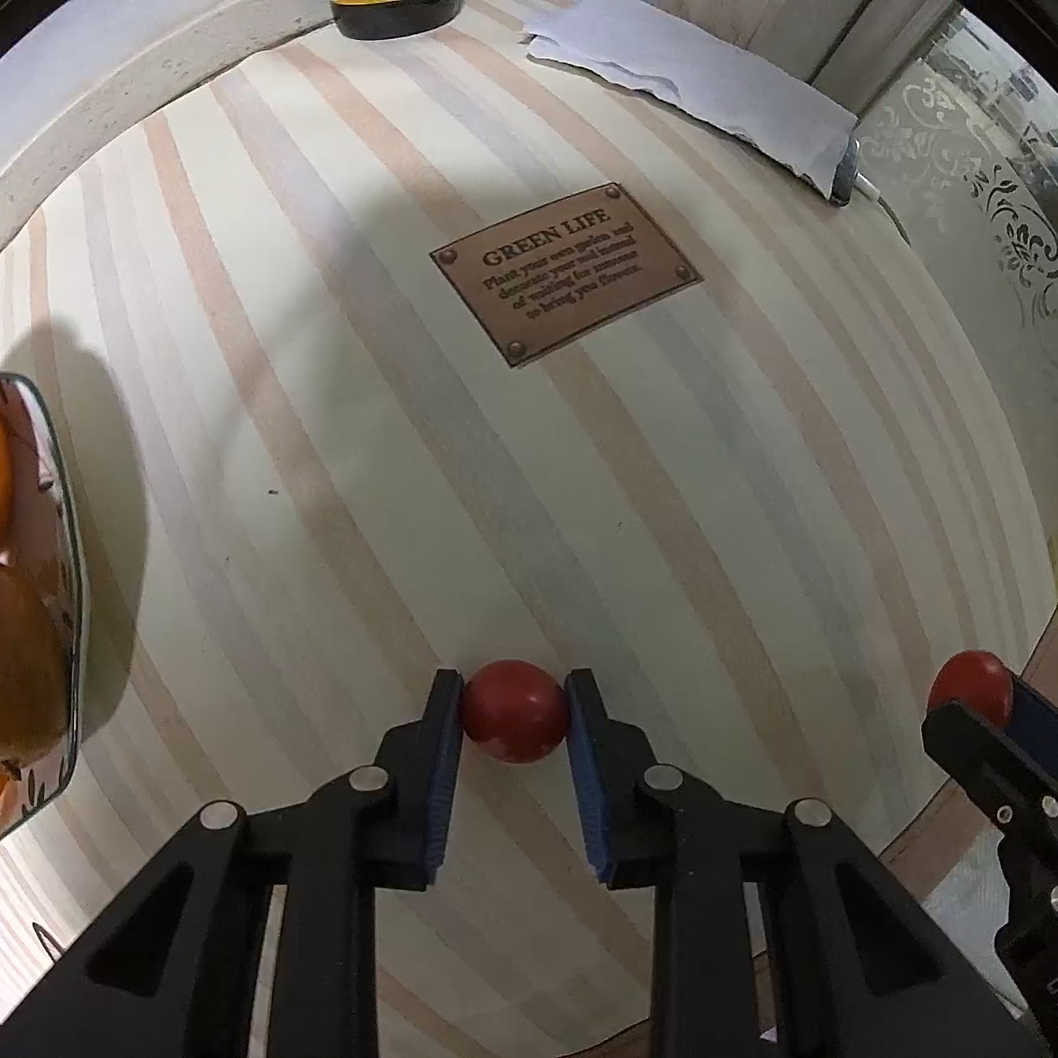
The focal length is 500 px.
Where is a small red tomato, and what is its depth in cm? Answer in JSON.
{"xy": [513, 703], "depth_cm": 10.8}
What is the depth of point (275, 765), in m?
0.125
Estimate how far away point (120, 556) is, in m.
0.124
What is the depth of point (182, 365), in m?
0.127
